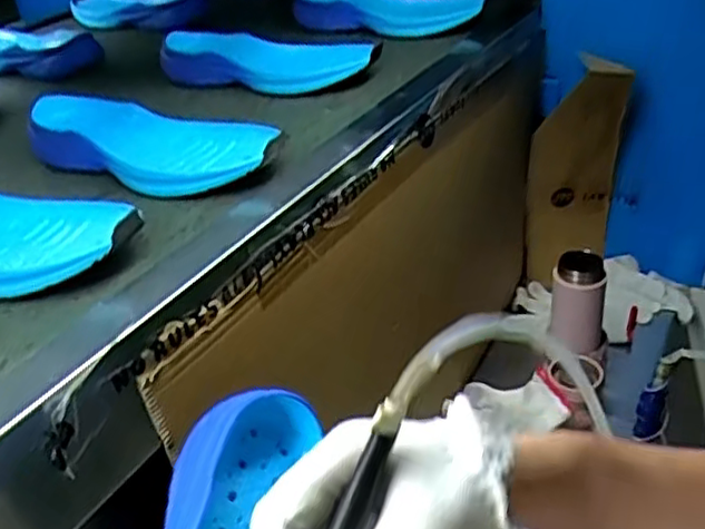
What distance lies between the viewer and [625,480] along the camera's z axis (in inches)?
12.16

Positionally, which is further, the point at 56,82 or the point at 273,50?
the point at 56,82

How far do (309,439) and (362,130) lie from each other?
0.474 meters

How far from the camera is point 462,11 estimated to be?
92.6 centimetres

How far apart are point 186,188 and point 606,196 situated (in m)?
0.720

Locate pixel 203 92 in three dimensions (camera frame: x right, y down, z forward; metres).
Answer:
(-0.177, -0.204, 0.867)

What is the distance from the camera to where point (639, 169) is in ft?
3.587

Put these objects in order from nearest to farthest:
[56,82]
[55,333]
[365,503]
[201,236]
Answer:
1. [365,503]
2. [55,333]
3. [201,236]
4. [56,82]

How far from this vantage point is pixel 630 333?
3.456 ft

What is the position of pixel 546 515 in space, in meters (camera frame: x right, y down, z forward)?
(0.086, 0.112, 0.318)

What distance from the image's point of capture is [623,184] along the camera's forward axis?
42.87 inches

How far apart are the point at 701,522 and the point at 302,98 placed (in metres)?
0.584

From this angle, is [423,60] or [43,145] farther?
[423,60]

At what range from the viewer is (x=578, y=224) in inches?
44.80

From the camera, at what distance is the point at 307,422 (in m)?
0.429

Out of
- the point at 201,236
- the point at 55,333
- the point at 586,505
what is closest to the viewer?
the point at 586,505

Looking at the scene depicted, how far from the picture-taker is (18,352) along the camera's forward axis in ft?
1.456

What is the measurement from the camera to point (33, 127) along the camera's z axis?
0.679 meters

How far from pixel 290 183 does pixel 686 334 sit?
0.771m

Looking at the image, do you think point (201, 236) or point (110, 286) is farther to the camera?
point (201, 236)

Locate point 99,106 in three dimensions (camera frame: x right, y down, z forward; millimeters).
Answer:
(-241, -151, 698)

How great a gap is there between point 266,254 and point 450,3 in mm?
559

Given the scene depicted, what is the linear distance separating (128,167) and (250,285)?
0.176 meters
